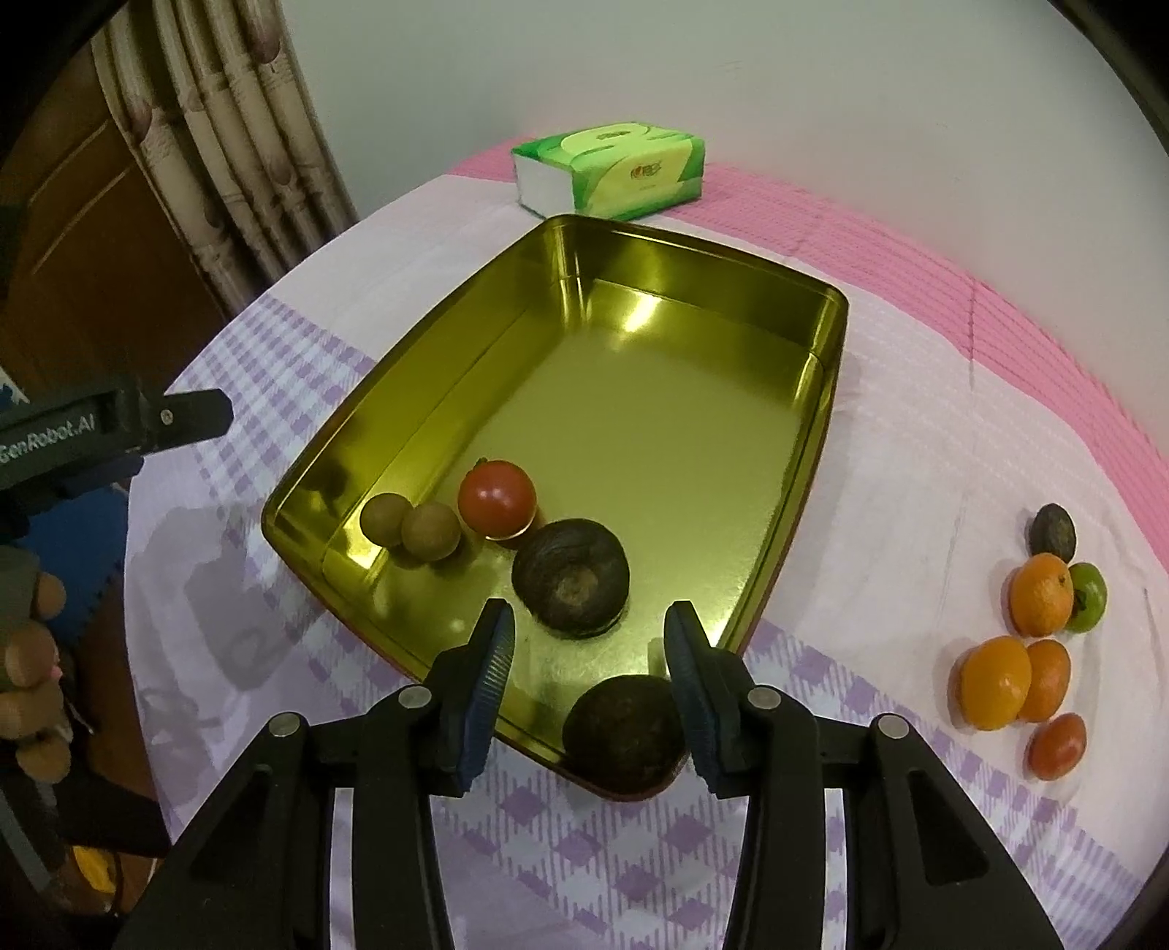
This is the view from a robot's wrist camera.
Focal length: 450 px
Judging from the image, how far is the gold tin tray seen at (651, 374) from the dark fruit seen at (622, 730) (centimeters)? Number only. 16.8
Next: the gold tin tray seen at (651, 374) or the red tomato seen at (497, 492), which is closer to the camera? red tomato
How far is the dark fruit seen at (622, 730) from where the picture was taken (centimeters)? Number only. 11.5
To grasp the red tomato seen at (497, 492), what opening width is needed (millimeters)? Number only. 31
